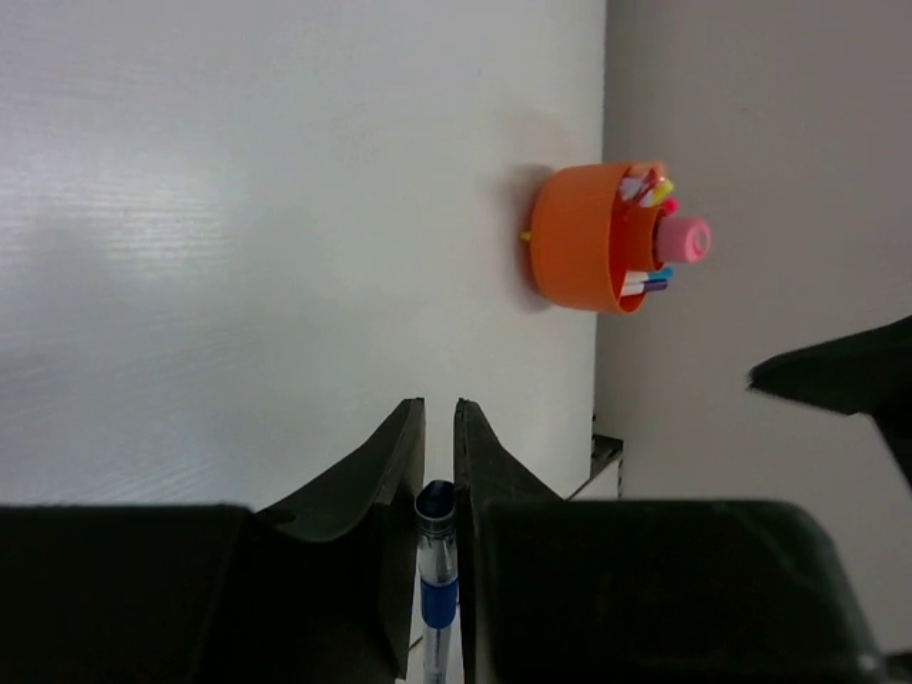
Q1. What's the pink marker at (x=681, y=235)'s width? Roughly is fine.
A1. 51 millimeters

